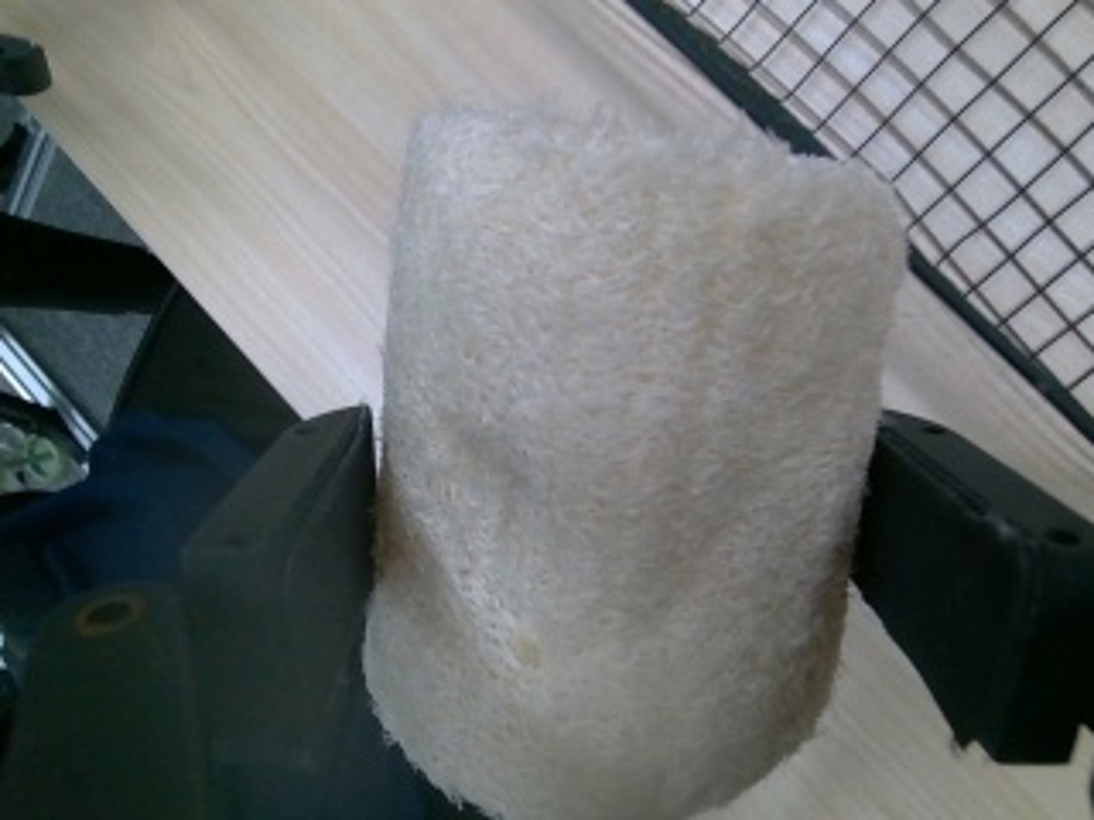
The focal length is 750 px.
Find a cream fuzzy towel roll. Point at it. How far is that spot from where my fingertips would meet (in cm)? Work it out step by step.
Where the fingertips would meet: at (601, 452), depth ≈ 11.2 cm
Cream fuzzy towel roll: at (647, 278), depth ≈ 6.7 cm
Ahead = object depth - fingertip depth = 6.7 - 11.2 = -4.5 cm
Right of the fingertips ≈ 0.1 cm
Down from the fingertips ≈ -1.8 cm
Distance = √(ahead² + right² + down²) = √((-4.5)² + 0.1² + (-1.8)²) = 4.8 cm
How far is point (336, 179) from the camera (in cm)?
28.9
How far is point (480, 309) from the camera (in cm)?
7.2
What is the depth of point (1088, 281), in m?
0.202
